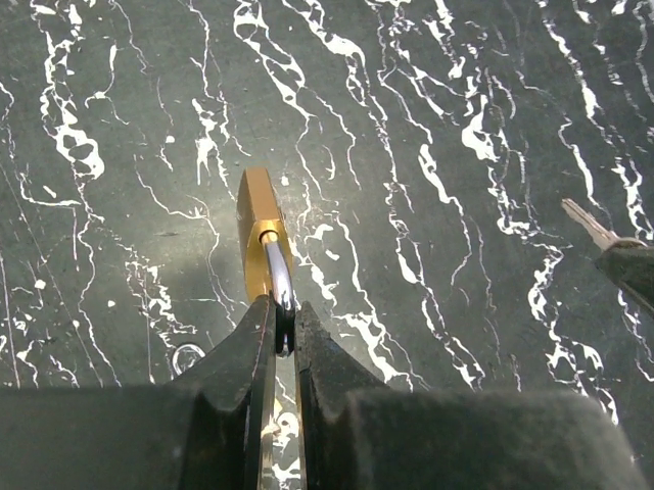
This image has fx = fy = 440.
Does the spot at <473, 276> lie beyond 900 mm of the camera?
(A) Yes
(B) No
Answer: B
As seen in the photo, which lies farther from the camera: the spot at <317, 113> or the brass padlock at pixel <260, 237>?
(A) the brass padlock at pixel <260, 237>
(B) the spot at <317, 113>
Answer: B
Find the distance between the spot at <367, 75> and the camera.
(A) 365 mm
(B) 185 mm
Answer: A
Could you figure out which of the spot at <591, 190> and the spot at <26, 304> is farther away?
(A) the spot at <591, 190>
(B) the spot at <26, 304>
Answer: A
Say whether the spot at <648, 260> is located less than 400 mm from the camera that shot this.
(A) Yes
(B) No
Answer: A
Quick check: how far is the spot at <473, 276> from the brass padlock at pixel <260, 237>?
(A) 1199 mm
(B) 574 mm
(C) 275 mm
Answer: C
